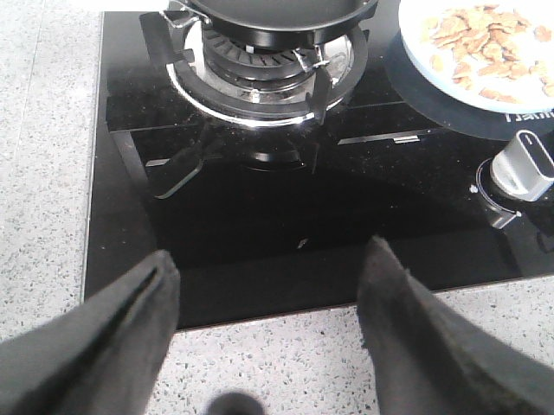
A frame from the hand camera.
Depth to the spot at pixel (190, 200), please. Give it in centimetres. Relative to the camera, the spot at pixel (190, 200) sits at a depth of 31.5cm.
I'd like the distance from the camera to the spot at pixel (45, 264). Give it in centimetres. Relative to the camera, the spot at pixel (45, 264) sits at a depth of 28.9cm.
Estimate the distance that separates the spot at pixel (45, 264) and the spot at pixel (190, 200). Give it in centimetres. As the crow flies, the spot at pixel (45, 264) to the spot at pixel (190, 200) is 10.5cm.
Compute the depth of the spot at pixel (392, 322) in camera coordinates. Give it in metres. From the lens, the spot at pixel (392, 322) is about 0.096m away.
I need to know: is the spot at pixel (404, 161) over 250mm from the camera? Yes.
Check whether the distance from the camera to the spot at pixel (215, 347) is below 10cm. No.
